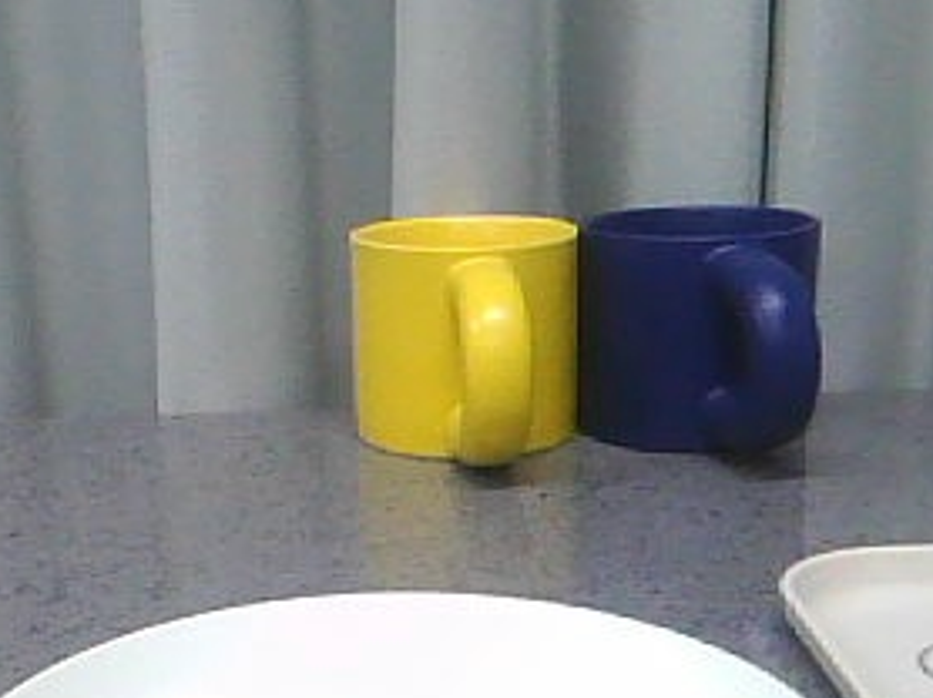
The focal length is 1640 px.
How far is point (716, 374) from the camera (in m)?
0.595
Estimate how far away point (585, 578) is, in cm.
49.4
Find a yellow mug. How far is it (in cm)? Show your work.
Pixel: (458, 300)
Endpoints: (354, 340), (575, 340)
Span in pixels = 575 − 354 = 221 px
Physical span ≈ 8.4 cm
Depth = focal length × physical span ÷ span in pixels = 1640 × 8.4 ÷ 221 = 62.3 cm
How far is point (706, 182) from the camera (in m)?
0.670
